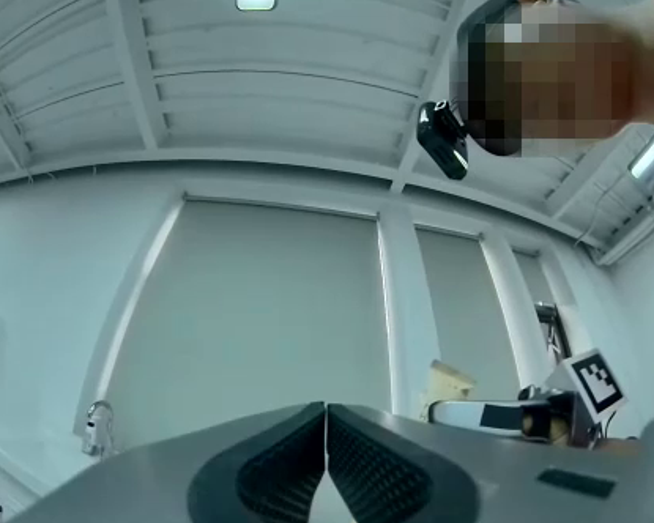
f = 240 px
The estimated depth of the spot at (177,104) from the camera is one hundred forty-four centimetres.
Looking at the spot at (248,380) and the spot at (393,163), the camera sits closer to the spot at (248,380).
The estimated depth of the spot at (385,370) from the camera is one hundred twenty-three centimetres.
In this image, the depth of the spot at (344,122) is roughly one hundred sixty-two centimetres.
